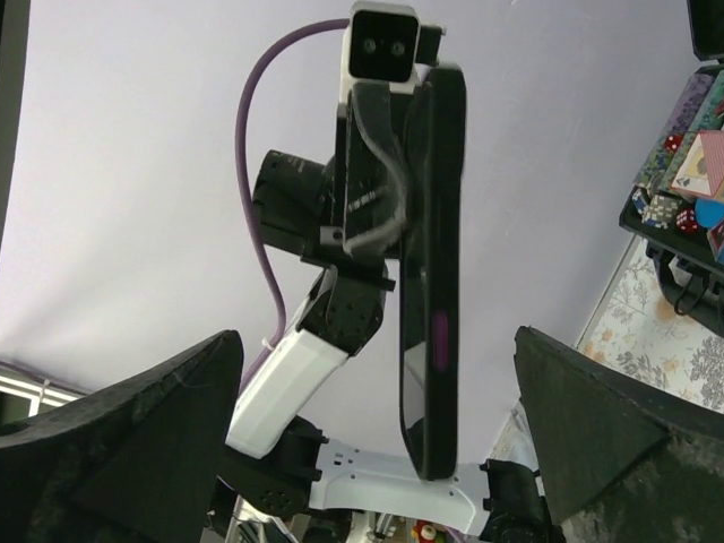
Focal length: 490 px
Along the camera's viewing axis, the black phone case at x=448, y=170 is 163 millimetres out.
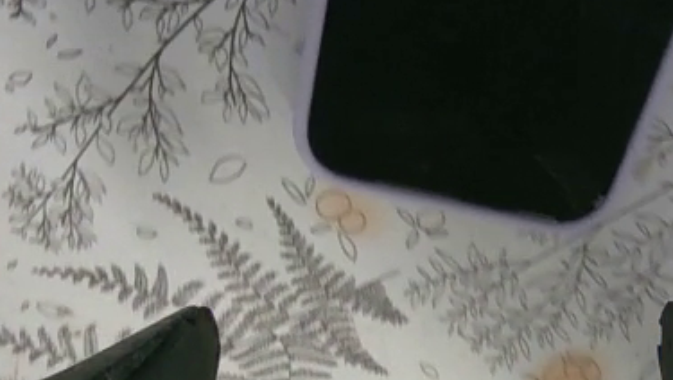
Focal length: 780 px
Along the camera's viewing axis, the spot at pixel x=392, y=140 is 170 millimetres out.
